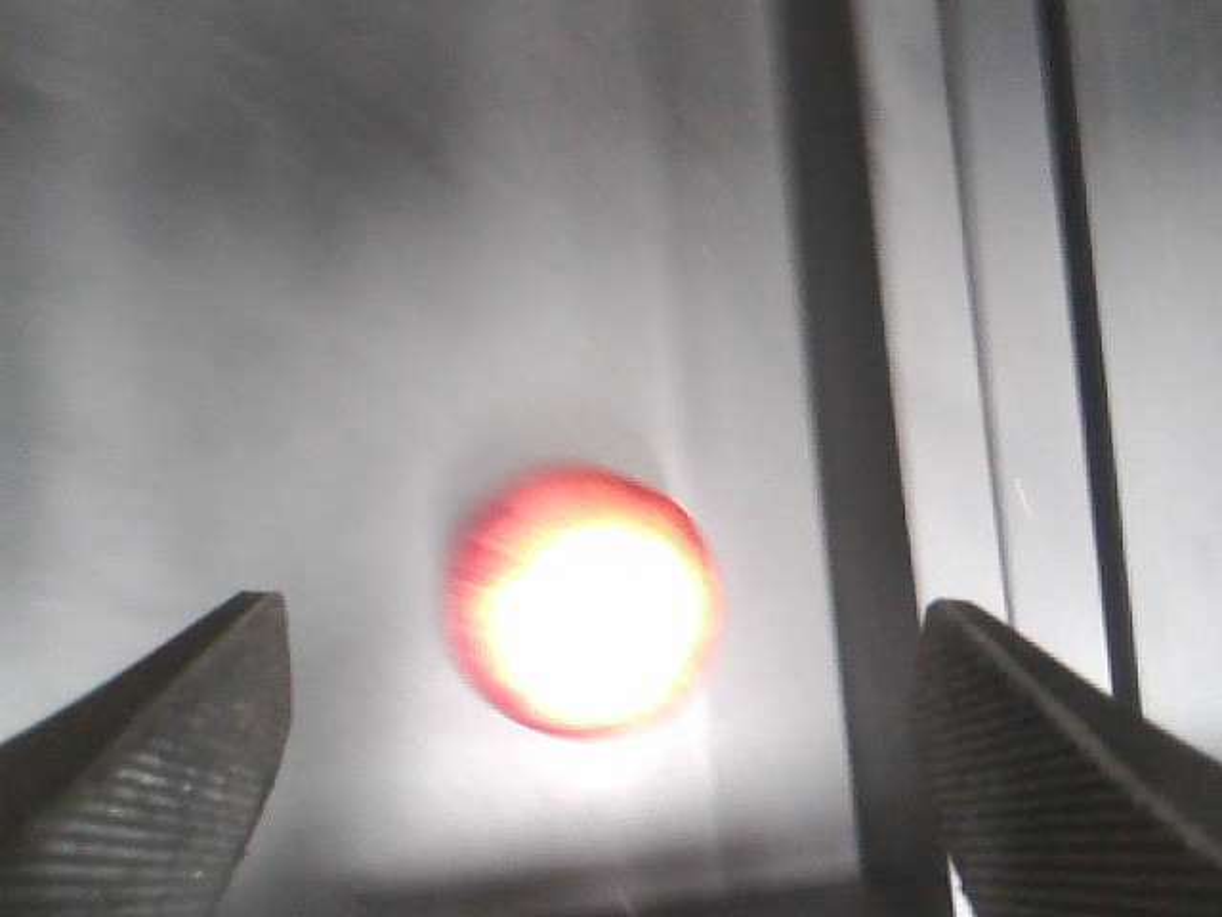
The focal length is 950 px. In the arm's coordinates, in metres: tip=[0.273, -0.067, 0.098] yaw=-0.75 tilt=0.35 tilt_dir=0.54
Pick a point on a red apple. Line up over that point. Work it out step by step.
Red apple: pixel (583, 602)
Spot straight below the gripper: (547, 524)
Error right in the image: about 0.010 m
Error up in the image: about -0.019 m
Image right, in the arm's axes = (cos(yaw), sin(yaw)) = (cos(-0.75), sin(-0.75)) = (0.732, -0.682)
Image up, in the arm's axes = (-sin(yaw), cos(yaw)) = (0.682, 0.732)
Move = error right * image right + error up * image up = 0.010 * (0.732, -0.682) + (-0.019) * (0.682, 0.732) = (-0.006, -0.021) m
New position = tip + move = (0.273, -0.067) + (-0.006, -0.021) = (0.267, -0.088) m
Length of the move = sqrt((-0.006)^2 + (-0.021)^2) = 0.022 m
Already lined up (within 0.02 m)? 0.022 >= 0.02, so no
